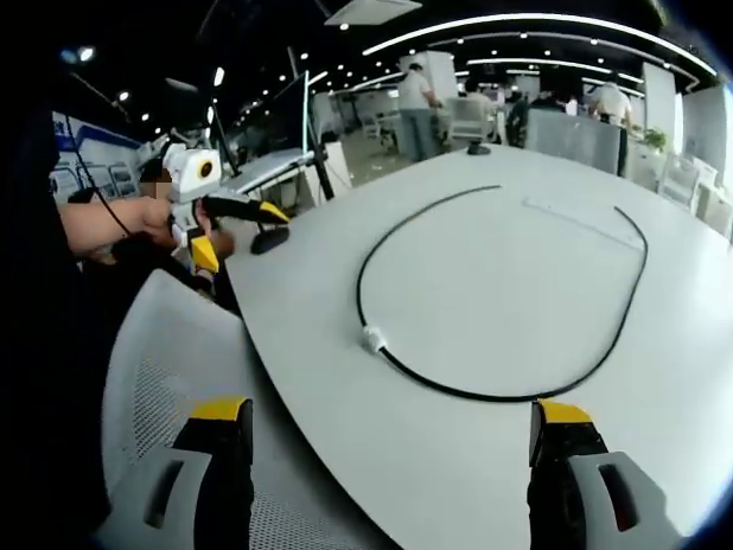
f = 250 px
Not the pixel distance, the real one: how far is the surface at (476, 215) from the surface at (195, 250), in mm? 468 mm or so.
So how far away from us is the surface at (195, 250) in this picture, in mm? About 225 mm from the camera.
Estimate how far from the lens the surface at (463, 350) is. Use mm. 237 mm or so.
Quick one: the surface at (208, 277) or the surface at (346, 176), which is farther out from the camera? The surface at (346, 176) is the more distant one.
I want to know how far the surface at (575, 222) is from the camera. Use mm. 361 mm or so.
